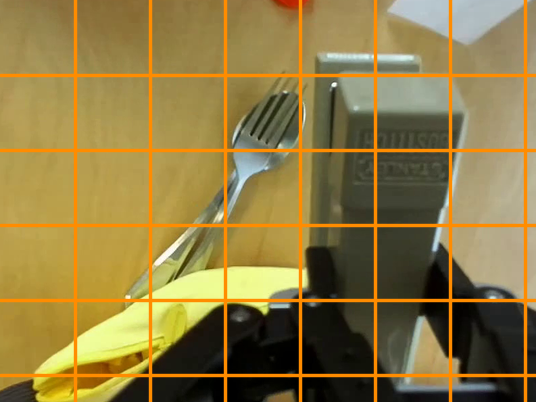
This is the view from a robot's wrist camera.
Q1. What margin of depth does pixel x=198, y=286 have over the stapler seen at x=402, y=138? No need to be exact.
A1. About 8 inches.

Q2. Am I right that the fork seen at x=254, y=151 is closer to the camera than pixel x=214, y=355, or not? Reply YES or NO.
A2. NO.

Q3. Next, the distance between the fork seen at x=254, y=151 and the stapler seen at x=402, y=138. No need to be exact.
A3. About 9 inches.

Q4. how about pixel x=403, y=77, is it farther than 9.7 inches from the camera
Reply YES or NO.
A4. NO.

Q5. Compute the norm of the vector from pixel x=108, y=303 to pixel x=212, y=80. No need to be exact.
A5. About 7 inches.

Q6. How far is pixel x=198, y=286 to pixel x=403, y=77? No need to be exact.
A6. About 9 inches.

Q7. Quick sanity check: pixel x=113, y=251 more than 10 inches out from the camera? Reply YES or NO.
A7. YES.

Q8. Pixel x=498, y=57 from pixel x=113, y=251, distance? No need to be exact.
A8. About 13 inches.

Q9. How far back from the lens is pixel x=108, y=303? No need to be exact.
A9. About 14 inches.

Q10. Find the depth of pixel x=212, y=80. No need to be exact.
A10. About 14 inches.

